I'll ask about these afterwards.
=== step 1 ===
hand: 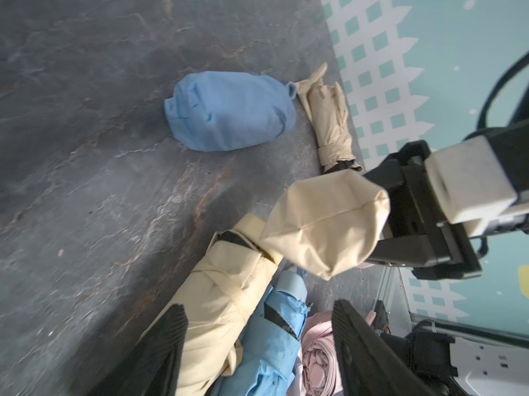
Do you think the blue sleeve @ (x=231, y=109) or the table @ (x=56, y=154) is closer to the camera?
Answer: table
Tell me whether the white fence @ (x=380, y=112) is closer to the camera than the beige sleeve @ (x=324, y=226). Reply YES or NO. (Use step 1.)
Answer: NO
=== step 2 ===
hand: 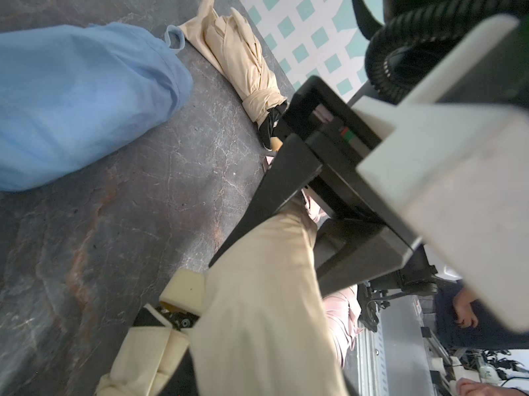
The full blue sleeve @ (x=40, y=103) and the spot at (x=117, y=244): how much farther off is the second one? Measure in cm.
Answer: 5.1
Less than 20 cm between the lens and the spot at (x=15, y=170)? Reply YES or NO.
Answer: YES
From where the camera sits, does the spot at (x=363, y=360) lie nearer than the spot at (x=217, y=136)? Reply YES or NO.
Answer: NO
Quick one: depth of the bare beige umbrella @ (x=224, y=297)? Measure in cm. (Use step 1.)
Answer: 16.2
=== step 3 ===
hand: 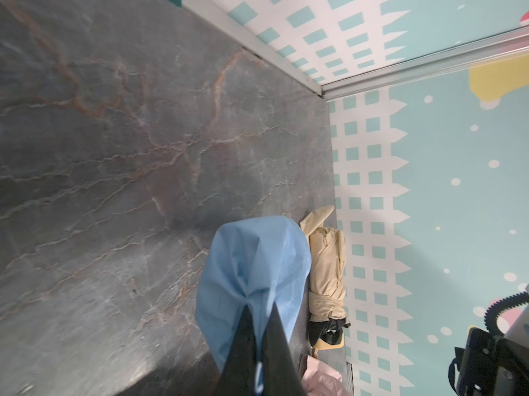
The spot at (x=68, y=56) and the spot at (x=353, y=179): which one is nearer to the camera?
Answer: spot at (x=68, y=56)
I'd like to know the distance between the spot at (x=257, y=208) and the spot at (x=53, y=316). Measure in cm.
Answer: 17.5
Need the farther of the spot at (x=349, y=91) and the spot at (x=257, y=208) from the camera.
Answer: spot at (x=349, y=91)
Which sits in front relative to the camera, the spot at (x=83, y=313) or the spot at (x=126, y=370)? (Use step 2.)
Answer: spot at (x=126, y=370)
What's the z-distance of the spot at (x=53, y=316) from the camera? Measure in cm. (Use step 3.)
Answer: 9.5
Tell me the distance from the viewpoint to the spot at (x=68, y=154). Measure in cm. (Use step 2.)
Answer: 11.4
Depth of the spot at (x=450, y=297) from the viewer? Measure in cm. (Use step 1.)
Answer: 67.4
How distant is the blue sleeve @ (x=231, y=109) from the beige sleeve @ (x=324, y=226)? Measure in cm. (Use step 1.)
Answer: 12.6
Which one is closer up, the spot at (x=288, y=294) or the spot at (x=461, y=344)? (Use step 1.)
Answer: spot at (x=288, y=294)
